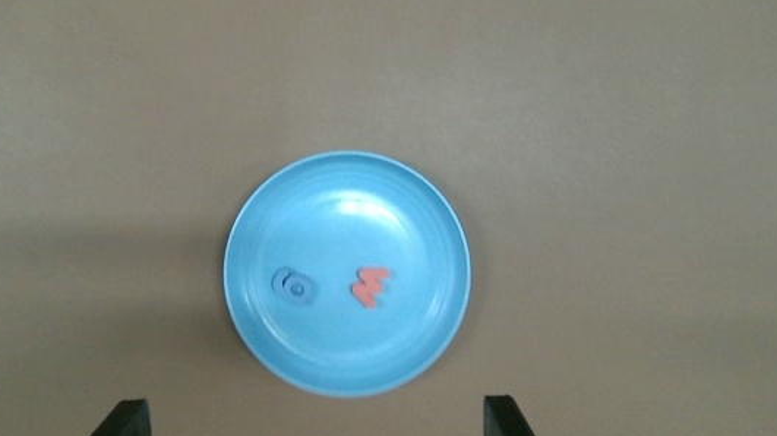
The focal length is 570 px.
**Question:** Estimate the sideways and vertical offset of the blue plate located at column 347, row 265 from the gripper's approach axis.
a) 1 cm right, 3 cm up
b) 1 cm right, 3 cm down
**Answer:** b) 1 cm right, 3 cm down

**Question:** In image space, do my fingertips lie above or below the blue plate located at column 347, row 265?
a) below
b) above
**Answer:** a) below

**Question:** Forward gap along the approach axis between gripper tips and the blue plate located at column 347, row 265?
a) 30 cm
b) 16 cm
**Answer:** a) 30 cm

